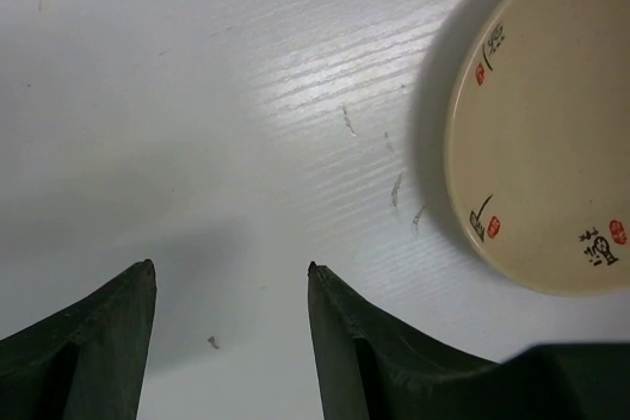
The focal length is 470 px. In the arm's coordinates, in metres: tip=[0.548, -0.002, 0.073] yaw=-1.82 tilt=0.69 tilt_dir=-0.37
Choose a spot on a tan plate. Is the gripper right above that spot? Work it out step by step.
Tan plate: pixel (538, 135)
Where the gripper would land: (224, 236)
Error right in the image ≈ 0.140 m
Error up in the image ≈ 0.042 m
Image right, in the arm's axes = (cos(yaw), sin(yaw)) = (cos(-1.82), sin(-1.82)) = (-0.247, -0.969)
Image up, in the arm's axes = (-sin(yaw), cos(yaw)) = (0.969, -0.247)
Move = error right * image right + error up * image up = 0.140 * (-0.247, -0.969) + 0.042 * (0.969, -0.247) = (0.006, -0.146) m
New position = tip + move = (0.548, -0.002) + (0.006, -0.146) = (0.554, -0.148) m
Distance to move = sqrt(0.006^2 + (-0.146)^2) = 0.146 m
Lined up (within 0.02 m)? 0.146 >= 0.02, so no
